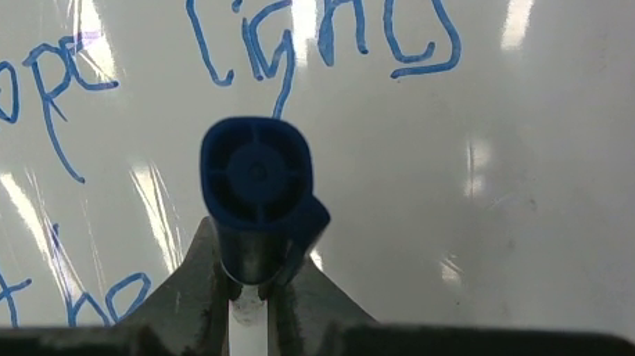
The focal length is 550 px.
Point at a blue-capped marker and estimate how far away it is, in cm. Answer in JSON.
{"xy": [268, 216], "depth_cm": 6.4}
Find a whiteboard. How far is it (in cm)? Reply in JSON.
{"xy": [442, 0], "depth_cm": 17.8}
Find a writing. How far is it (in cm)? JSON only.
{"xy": [422, 63], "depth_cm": 18.3}
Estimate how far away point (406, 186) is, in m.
0.190
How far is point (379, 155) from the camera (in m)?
0.190
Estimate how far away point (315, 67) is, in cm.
18.9
